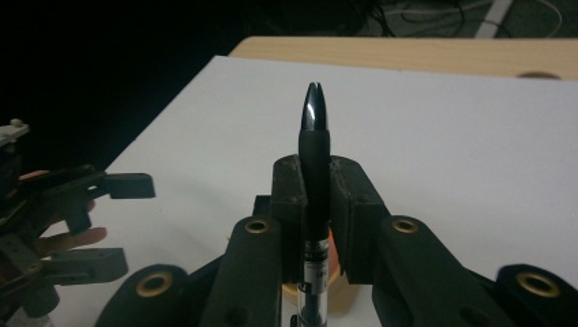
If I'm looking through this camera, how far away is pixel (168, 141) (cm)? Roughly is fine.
It's about 50 cm away.
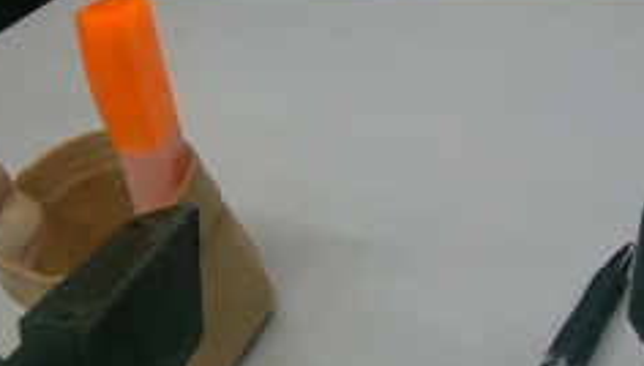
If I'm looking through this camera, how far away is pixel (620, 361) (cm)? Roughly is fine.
It's about 17 cm away.
